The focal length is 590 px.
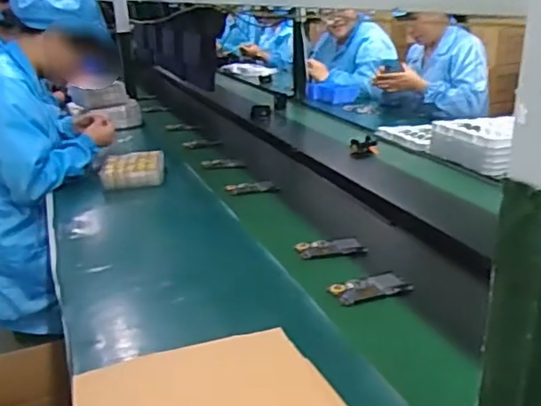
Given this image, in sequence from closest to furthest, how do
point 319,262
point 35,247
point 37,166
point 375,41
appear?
point 319,262, point 37,166, point 35,247, point 375,41

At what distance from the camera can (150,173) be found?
55.94 inches

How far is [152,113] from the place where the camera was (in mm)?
2275

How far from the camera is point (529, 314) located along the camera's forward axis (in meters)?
0.386

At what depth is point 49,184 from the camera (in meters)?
1.392

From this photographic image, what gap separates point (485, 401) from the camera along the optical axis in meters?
0.443

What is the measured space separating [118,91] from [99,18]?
48.0 cm

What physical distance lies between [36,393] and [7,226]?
445 millimetres

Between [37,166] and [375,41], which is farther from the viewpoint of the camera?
[375,41]

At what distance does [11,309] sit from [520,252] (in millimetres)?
1438

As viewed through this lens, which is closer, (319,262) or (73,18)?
(319,262)

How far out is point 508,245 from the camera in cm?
39.1

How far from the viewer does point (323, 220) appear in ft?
3.933

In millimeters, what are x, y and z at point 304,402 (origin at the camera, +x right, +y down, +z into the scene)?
(37, 218, 642)

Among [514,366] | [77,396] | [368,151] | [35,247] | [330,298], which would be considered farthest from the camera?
[368,151]

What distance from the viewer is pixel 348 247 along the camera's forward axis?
41.12 inches

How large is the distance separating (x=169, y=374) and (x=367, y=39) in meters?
2.142

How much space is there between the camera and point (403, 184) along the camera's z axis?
4.779 feet

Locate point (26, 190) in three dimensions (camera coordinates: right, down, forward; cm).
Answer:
(-56.8, -2.8, 139.0)

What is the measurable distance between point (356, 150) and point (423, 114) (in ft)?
2.176

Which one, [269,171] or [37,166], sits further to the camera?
[269,171]

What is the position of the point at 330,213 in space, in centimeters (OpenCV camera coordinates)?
(12.6, 2.2, 122.9)

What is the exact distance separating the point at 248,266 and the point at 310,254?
0.123 metres
